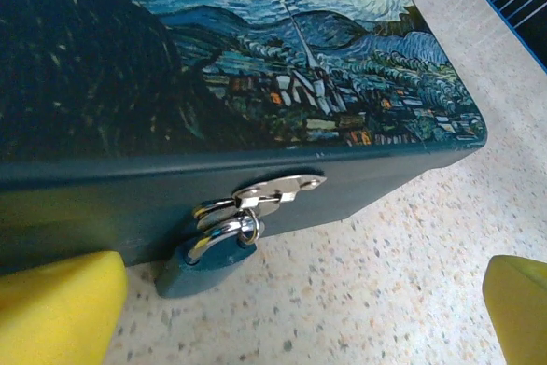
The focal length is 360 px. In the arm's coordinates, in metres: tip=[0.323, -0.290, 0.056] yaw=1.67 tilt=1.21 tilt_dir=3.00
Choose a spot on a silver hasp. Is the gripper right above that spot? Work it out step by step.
Silver hasp: at (280, 189)
Going straight down, the gripper lands at: (233, 309)
Error right in the image ≈ -0.017 m (measured parallel to the ground, though from here the point appears right of the landing spot)
Error up in the image ≈ 0.011 m
Image right, in the arm's axes = (cos(yaw), sin(yaw)) = (cos(1.67), sin(1.67)) = (-0.099, 0.995)
Image up, in the arm's axes = (-sin(yaw), cos(yaw)) = (-0.995, -0.099)
Move = error right × image right + error up × image up = -0.017 × (-0.099, 0.995) + 0.011 × (-0.995, -0.099) = (-0.009, -0.018) m
Goal = tip + move = (0.323, -0.290) + (-0.009, -0.018) = (0.314, -0.308) m
Distance to move = √((-0.009)² + (-0.018)²) = 0.02012 m
Lined up (within 0.02 m)? 0.02012 ≥ 0.02, so no
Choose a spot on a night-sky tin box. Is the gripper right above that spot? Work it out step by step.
Night-sky tin box: at (280, 38)
Going straight down, the gripper lands at: (233, 309)
Error right in the image ≈ -0.027 m (measured parallel to the ground, though from here the point appears right of the landing spot)
Error up in the image ≈ 0.043 m
Image right, in the arm's axes = (cos(yaw), sin(yaw)) = (cos(1.67), sin(1.67)) = (-0.099, 0.995)
Image up, in the arm's axes = (-sin(yaw), cos(yaw)) = (-0.995, -0.099)
Move = error right × image right + error up × image up = -0.027 × (-0.099, 0.995) + 0.043 × (-0.995, -0.099) = (-0.040, -0.031) m
Goal = tip + move = (0.323, -0.290) + (-0.040, -0.031) = (0.283, -0.321) m
Distance to move = √((-0.040)² + (-0.031)²) = 0.051 m
Lined up (within 0.02 m)? 0.051 ≥ 0.02, so no
